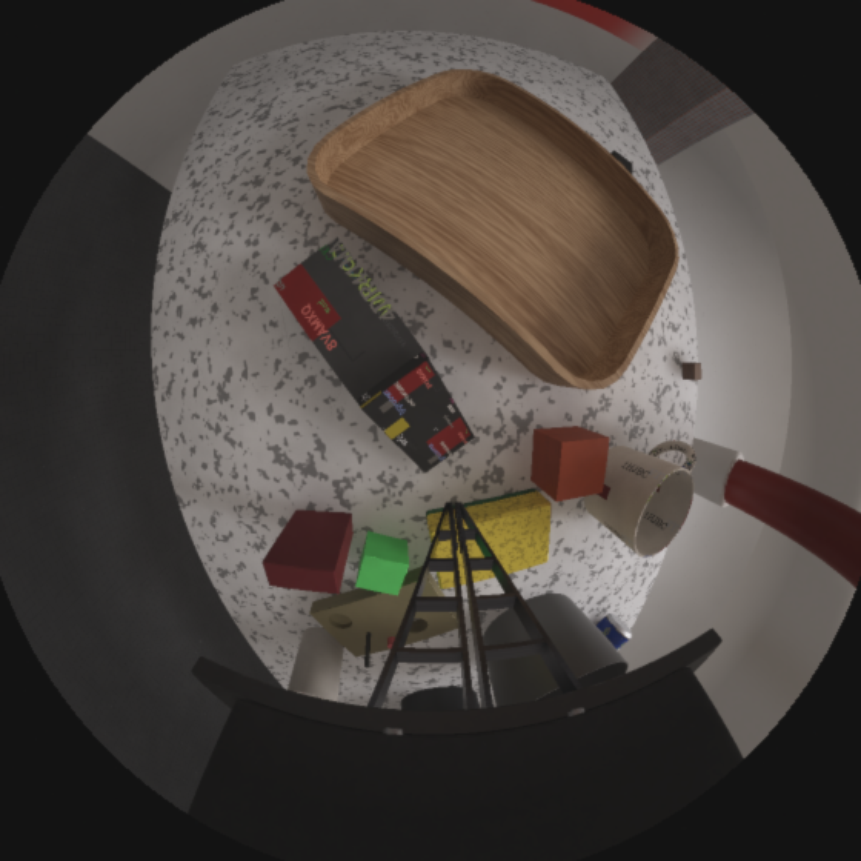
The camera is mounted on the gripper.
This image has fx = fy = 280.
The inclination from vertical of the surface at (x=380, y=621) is 90°.
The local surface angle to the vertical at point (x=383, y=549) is 0°.
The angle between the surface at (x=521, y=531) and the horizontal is 0°.
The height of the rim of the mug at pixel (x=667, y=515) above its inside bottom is 7cm.
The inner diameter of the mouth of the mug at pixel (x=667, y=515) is 7cm.
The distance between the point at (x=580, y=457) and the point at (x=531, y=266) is 14cm.
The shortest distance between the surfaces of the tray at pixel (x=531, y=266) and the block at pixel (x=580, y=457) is 3cm.
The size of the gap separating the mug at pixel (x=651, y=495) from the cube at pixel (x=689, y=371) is 8cm.
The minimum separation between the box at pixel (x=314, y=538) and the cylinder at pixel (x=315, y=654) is 13cm.
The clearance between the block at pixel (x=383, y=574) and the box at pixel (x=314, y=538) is 1cm.
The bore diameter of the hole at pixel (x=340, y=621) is 2cm.
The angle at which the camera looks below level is 77°.
